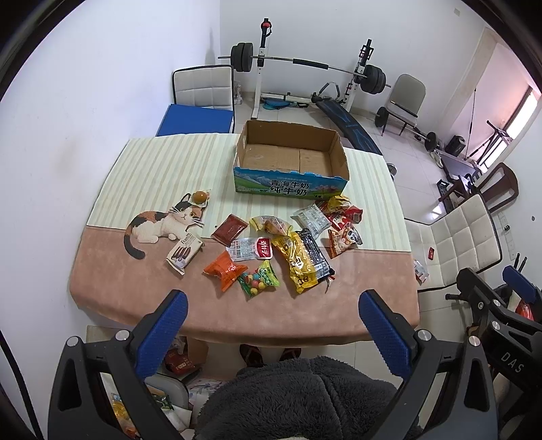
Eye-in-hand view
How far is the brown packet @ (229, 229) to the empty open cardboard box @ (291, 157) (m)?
0.356 m
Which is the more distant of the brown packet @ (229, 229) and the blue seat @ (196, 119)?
the blue seat
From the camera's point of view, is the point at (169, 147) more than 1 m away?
no
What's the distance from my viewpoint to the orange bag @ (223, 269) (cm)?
50.1 cm
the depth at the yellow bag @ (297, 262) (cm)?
52.7 cm
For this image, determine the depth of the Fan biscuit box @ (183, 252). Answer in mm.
520 mm
